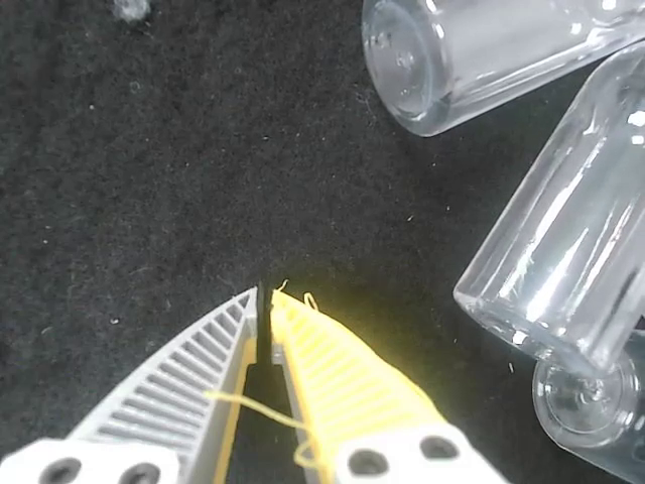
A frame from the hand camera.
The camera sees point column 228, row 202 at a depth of 0.130 metres.
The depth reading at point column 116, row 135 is 0.129 metres.
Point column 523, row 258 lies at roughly 0.114 metres from the camera.
